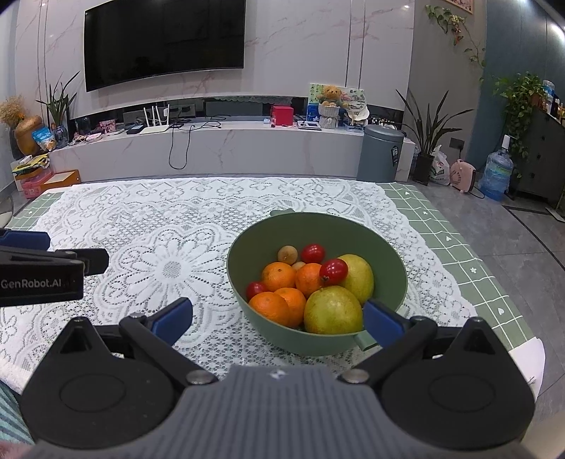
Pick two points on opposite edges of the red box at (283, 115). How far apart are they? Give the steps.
Real size ≈ 14.7 cm
Endpoints: (270, 115), (293, 116)
Size in pixels = √((293 - 270)² + (116 - 115)²) = 23 px
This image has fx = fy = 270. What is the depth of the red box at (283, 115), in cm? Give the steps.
Depth = focal length · real size / size in pixels = 270 · 14.7 / 23 = 172.6 cm
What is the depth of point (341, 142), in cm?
160.9
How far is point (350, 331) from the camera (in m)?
0.24
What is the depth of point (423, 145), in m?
1.70
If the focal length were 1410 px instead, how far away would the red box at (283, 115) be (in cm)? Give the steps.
Depth = focal length · real size / size in pixels = 1410 · 14.7 / 23 = 901.2 cm
